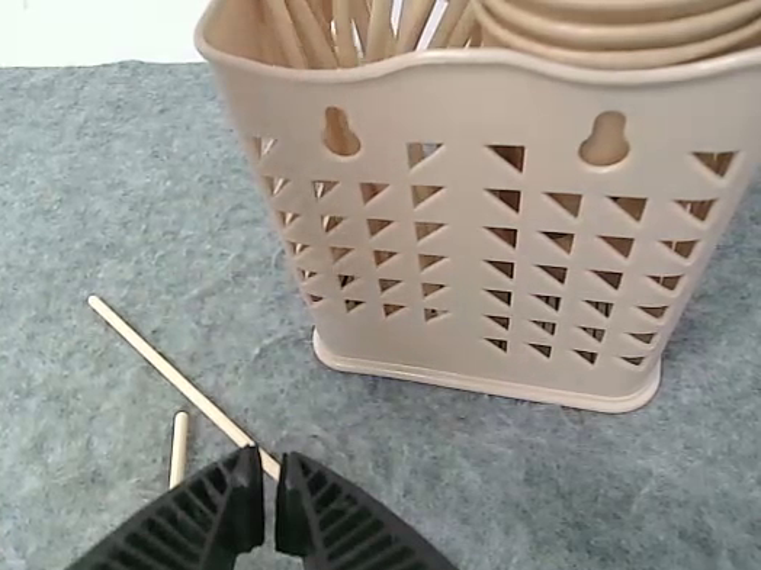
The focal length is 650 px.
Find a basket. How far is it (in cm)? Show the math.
Position in the image: (481, 250)
Edges: (262, 189), (720, 234)
Apparent size = sqrt((720 - 262)^2 + (234 - 189)^2) = 460 px
Physical size ≈ 13.3 cm
Distance from the camera = focal length * physical size / apparent size = 650 * 13.3 / 460 = 18.8 cm
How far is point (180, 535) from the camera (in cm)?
10.3
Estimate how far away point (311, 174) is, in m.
0.200
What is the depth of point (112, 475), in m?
0.293
